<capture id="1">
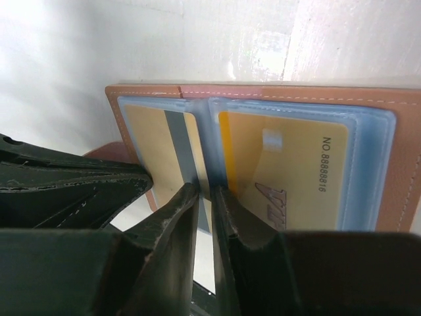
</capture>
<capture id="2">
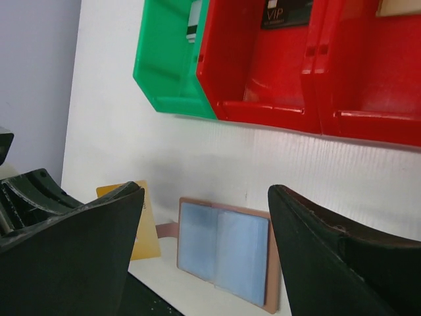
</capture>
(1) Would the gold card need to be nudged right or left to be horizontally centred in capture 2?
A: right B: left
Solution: A
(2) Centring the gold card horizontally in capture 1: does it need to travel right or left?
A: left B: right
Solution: A
